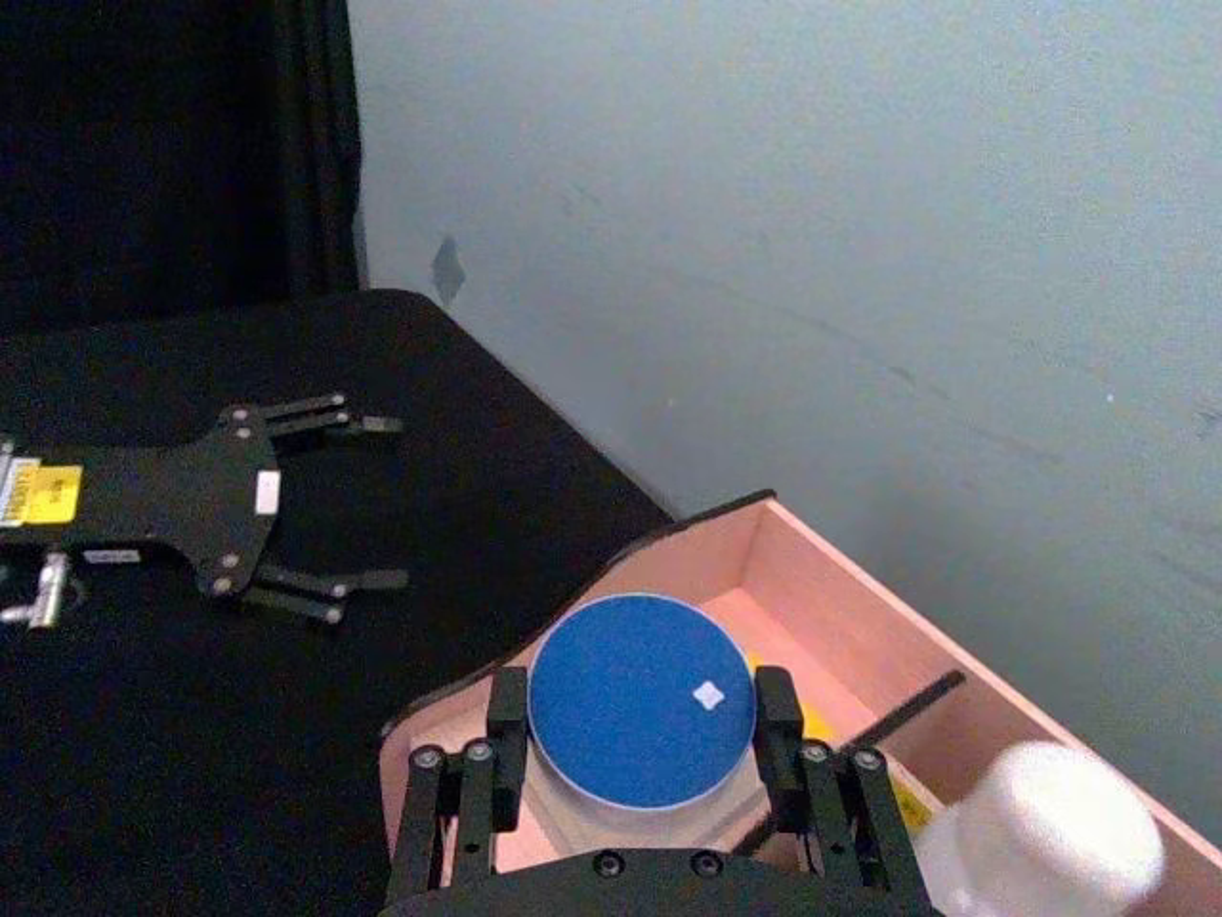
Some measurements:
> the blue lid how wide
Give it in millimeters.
45
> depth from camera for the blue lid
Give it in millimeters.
153
